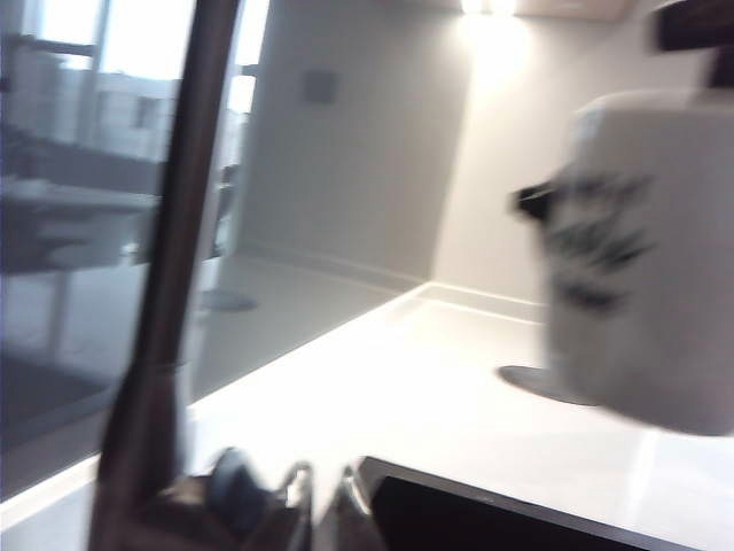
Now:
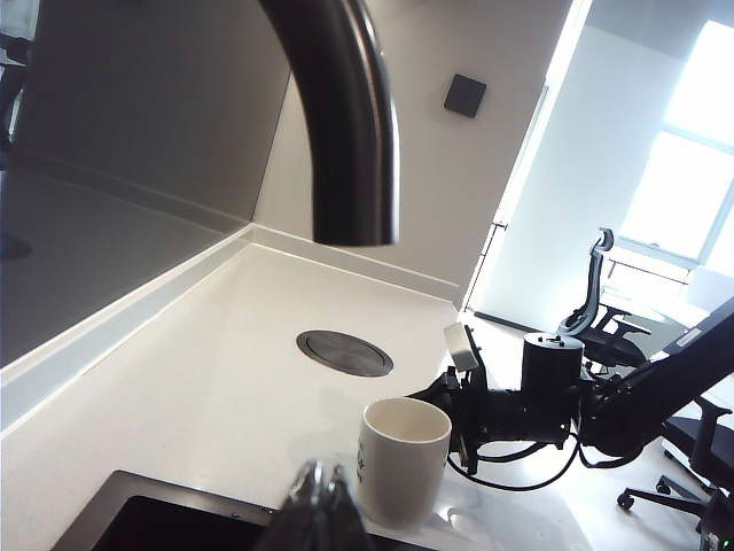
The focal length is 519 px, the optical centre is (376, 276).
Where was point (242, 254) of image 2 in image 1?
[423, 310]
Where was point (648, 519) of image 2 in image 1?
out of view
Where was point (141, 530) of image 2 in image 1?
[397, 507]
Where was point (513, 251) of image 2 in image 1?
hidden
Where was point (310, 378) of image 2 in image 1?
[519, 402]
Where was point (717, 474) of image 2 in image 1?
out of view
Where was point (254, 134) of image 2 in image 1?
[429, 194]
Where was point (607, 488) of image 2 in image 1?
out of view
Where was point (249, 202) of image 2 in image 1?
[425, 264]
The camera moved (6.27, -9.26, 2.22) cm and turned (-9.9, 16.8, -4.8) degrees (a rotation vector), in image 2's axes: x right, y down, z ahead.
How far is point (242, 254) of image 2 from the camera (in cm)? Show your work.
Same point in image 1: (423, 310)
Lens distortion: small
With the camera's turn undone = (423, 310) rotated by (9.9, -16.8, 4.8) degrees = (270, 217)
Parallax in y = 217 - 254 = -37 px
Pixels from centre = 217 - 276 = -59 px
Depth = (focal length * move down - pixels from centre * move ahead) / parallax = (519 * (-9.26) - (-59) * 2.22) / (-37) = (-4805.94 - (-130.98)) / (-37) = -4674.96 / (-37) = 126.4 cm
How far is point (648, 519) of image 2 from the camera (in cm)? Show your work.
Same point in image 1: out of view, so can't triangulate
Estimated depth ~ 239.4 cm
